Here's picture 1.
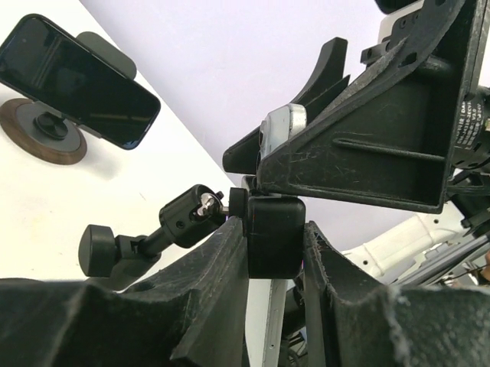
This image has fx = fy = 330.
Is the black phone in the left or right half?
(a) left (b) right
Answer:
a
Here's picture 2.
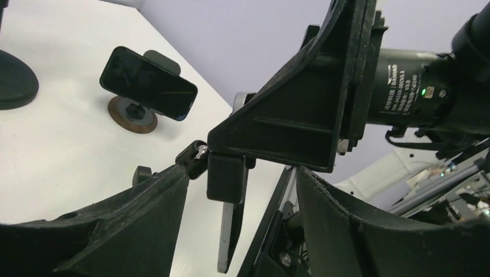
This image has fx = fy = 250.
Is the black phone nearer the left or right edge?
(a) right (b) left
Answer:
b
